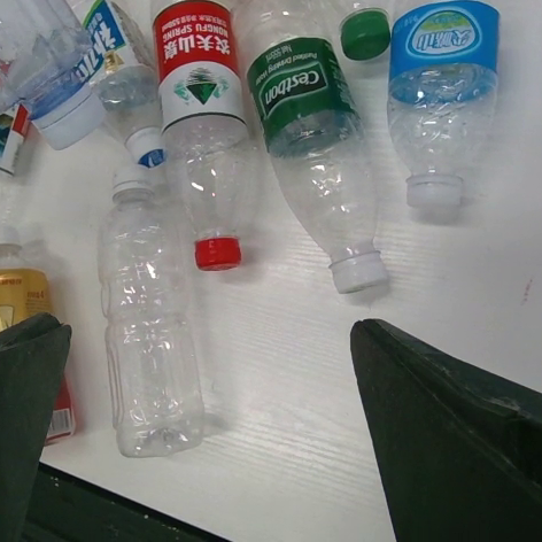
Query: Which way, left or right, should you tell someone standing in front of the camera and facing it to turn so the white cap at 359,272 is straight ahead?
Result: Left.
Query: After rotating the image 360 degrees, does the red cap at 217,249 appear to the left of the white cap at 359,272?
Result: Yes.
